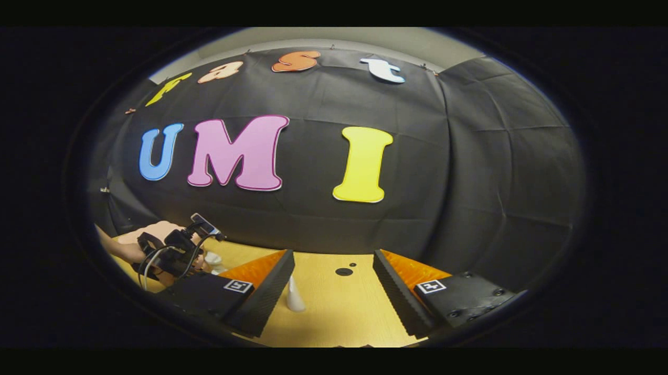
viewer distance to the black cloth wall seen at 323,155: 454 mm
sensor-to-white tube seen at 294,298 distance: 251 mm
farthest of the spot at 363,172 and the spot at 283,302: the spot at 363,172
lens-to-spot at 268,261 distance: 110 mm
estimated depth of the spot at 391,97: 436 mm
depth reading for the spot at 262,147: 421 mm
